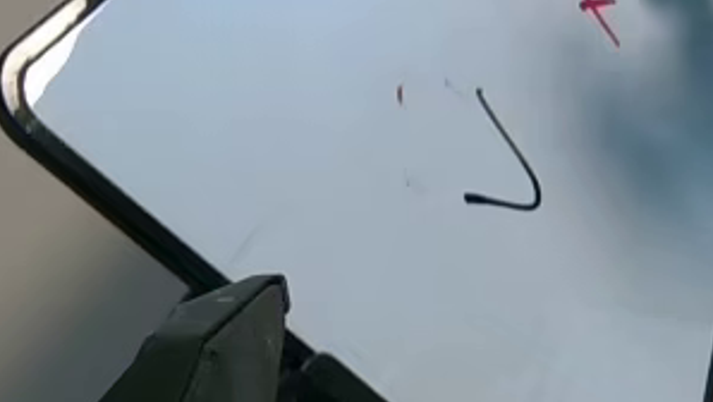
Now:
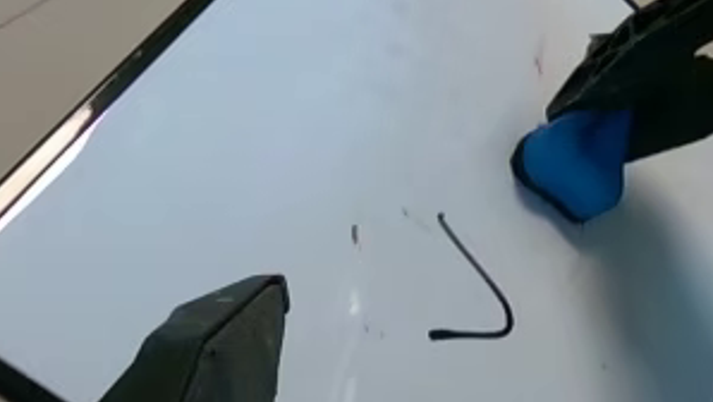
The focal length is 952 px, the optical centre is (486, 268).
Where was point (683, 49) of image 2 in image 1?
moved
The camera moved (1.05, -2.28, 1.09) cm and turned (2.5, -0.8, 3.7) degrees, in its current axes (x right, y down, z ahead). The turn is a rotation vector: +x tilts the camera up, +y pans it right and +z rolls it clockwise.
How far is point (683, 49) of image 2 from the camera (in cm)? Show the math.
Same point in image 1: it moved, so can't triangulate
Depth by eye ≈ 27.4 cm
